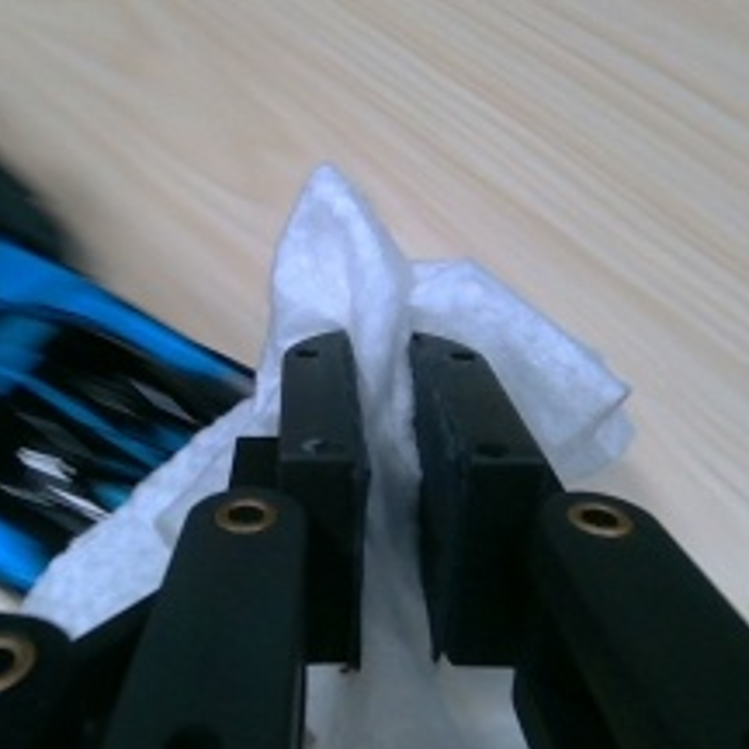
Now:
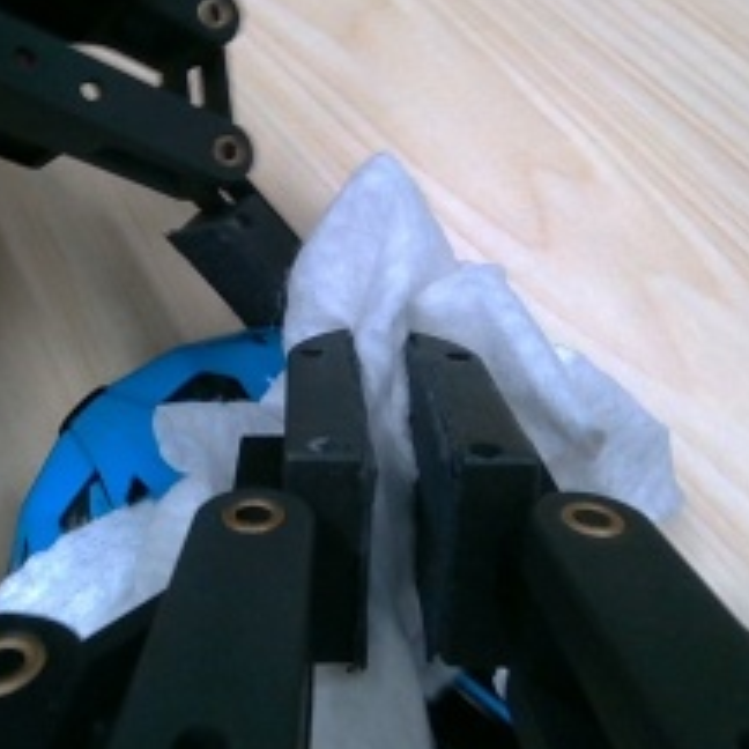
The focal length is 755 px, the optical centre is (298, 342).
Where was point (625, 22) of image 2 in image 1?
[331, 45]
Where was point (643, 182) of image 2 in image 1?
[329, 151]
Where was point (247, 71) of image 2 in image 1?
[39, 92]
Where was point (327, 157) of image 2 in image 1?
[94, 148]
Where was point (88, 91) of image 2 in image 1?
out of view
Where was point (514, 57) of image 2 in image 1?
[245, 73]
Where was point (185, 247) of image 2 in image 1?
out of view
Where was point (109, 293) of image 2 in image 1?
out of view
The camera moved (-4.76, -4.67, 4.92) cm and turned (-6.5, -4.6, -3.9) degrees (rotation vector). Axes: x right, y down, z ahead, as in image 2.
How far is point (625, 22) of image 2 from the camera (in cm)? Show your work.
Same point in image 1: (331, 45)
Lens distortion: small
Corrected for the turn = (331, 45) rotated by (6.5, 4.6, 3.9) degrees = (420, -57)
Shift in x = 420 - 625 = -205 px
Pixels from centre = 420 - 298 = 122 px
Depth = (focal length * move right - pixels from centre * move ahead) / shift = (755 * (-4.76) - 122 * 4.92) / (-205) = (-3593.8 - 600.24) / (-205) = -4194.04 / (-205) = 20.5 cm
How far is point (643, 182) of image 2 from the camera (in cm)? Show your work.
Same point in image 1: (329, 151)
Lens distortion: small
Corrected for the turn = (329, 151) rotated by (6.5, 4.6, 3.9) degrees = (409, 60)
Shift in x = 409 - 643 = -234 px
Pixels from centre = 409 - 298 = 111 px
Depth = (focal length * move right - pixels from centre * move ahead) / shift = (755 * (-4.76) - 111 * 4.92) / (-234) = (-3593.8 - 546.12) / (-234) = -4139.92 / (-234) = 17.7 cm
